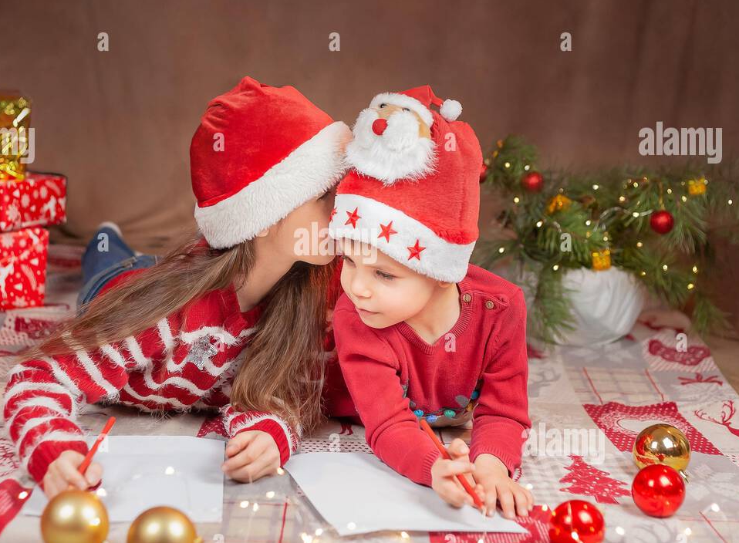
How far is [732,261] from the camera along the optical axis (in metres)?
2.53

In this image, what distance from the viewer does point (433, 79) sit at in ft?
9.45

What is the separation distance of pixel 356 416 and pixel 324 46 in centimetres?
158

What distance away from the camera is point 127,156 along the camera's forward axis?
9.97 feet

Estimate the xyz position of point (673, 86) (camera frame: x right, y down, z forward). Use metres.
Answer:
(0.86, -0.53, 2.65)

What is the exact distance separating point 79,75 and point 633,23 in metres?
1.73

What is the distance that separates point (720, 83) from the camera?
2.56m

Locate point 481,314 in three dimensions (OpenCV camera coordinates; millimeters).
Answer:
(177, 68, 1460)

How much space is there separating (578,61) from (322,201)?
156 cm

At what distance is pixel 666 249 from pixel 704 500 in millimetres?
1028

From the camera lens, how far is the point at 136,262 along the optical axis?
6.57ft

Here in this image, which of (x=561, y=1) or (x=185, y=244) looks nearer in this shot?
(x=185, y=244)

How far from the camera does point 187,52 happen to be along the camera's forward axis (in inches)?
116

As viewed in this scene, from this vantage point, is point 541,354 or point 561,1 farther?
point 561,1

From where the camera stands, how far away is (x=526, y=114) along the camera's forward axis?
9.31 ft

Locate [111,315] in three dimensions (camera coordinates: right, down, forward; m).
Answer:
(-0.43, 0.07, 1.51)

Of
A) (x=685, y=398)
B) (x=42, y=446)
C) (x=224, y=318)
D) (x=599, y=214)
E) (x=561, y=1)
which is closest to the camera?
(x=42, y=446)

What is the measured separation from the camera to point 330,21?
9.52ft

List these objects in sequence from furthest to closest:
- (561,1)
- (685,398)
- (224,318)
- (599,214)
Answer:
1. (561,1)
2. (599,214)
3. (685,398)
4. (224,318)

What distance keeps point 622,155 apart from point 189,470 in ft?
6.03

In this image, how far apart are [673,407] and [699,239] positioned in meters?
0.61

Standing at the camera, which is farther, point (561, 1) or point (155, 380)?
point (561, 1)

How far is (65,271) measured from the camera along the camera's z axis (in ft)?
8.97
